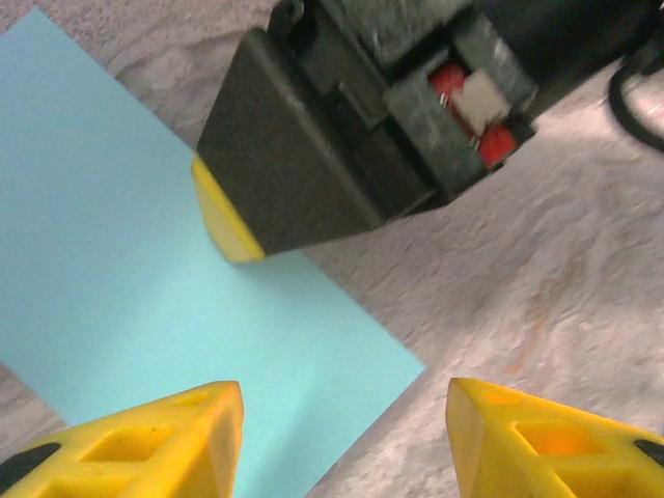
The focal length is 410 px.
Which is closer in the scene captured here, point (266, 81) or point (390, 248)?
point (266, 81)

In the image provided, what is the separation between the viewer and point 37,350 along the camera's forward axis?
0.465ft

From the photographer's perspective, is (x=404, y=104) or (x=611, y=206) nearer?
(x=404, y=104)

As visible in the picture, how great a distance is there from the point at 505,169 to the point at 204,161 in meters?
0.16

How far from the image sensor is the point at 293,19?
0.10 metres

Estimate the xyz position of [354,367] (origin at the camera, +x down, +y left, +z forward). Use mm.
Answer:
(48, -7, 164)

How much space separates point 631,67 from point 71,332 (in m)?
0.19

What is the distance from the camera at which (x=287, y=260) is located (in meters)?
0.17

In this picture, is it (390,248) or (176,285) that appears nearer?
(176,285)

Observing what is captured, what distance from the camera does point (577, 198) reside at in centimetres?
21.7

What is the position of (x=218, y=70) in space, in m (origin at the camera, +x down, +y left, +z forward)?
(-0.082, 0.054, 0.185)

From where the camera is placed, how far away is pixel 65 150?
16.1 centimetres

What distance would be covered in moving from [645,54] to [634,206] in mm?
164

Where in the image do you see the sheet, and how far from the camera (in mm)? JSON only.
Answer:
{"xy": [125, 291], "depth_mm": 154}

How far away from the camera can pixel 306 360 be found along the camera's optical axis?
0.16m

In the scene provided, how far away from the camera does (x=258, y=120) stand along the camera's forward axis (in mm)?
101

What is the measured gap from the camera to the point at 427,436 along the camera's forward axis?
0.548ft

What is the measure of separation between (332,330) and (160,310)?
67 millimetres
